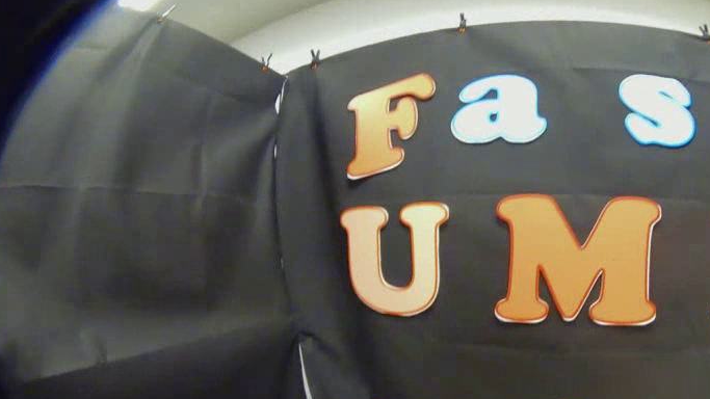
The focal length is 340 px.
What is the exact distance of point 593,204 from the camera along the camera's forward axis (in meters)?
0.542

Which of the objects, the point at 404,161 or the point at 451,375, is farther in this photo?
the point at 404,161

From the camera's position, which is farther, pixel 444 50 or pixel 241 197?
pixel 241 197

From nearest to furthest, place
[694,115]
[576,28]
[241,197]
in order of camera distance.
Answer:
[694,115], [576,28], [241,197]

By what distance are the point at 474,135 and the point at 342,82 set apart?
50.3 centimetres

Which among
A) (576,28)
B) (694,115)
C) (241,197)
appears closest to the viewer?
(694,115)

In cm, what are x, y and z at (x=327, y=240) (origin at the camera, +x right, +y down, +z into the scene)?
(-8.0, 13.1, 96.8)

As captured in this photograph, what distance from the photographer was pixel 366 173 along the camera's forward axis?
34.74 inches

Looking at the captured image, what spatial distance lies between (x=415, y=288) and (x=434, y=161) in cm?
34.3

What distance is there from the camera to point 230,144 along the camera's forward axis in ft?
3.118

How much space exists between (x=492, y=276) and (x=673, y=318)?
0.412 m

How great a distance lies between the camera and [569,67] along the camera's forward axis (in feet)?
2.080

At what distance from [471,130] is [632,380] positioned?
2.430ft

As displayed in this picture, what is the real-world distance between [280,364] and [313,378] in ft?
0.474

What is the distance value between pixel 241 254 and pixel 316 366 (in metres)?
0.455

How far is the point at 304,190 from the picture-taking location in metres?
1.025

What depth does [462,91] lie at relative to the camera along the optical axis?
77.2 cm

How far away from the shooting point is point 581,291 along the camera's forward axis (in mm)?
512

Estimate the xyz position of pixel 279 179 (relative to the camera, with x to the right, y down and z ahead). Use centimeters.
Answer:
(-24.7, -8.1, 105.9)

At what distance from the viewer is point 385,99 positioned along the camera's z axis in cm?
90.2

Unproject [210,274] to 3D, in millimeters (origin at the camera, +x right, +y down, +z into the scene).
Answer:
(-386, 186, 790)

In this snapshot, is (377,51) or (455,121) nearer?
(455,121)

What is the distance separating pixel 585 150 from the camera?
1.885 feet
